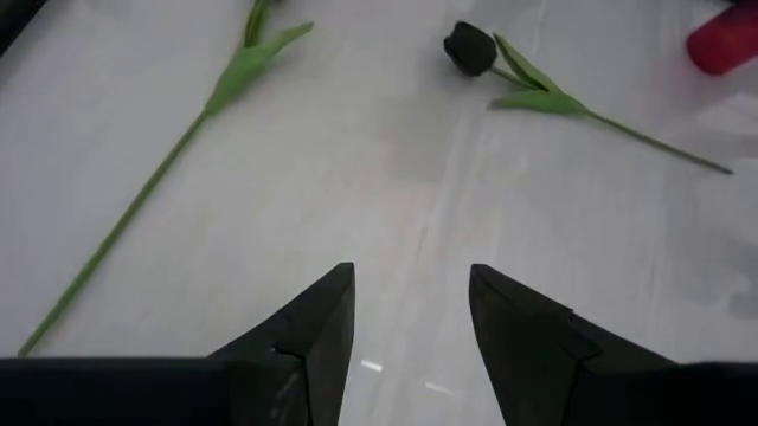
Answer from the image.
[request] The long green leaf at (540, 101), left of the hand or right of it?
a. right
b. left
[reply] a
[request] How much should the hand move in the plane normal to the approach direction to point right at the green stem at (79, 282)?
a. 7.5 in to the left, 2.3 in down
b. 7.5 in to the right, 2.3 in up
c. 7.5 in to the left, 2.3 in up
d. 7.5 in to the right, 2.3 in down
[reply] a
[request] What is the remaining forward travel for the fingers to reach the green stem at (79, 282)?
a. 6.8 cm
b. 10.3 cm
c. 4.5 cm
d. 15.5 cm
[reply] b
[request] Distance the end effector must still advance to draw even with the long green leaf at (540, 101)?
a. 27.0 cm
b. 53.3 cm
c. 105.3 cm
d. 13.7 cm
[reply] a
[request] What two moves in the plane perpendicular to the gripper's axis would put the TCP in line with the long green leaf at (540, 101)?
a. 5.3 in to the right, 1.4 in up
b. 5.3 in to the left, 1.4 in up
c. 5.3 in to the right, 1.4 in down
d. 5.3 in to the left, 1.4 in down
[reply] a
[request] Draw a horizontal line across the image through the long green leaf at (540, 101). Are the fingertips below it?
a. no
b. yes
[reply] b
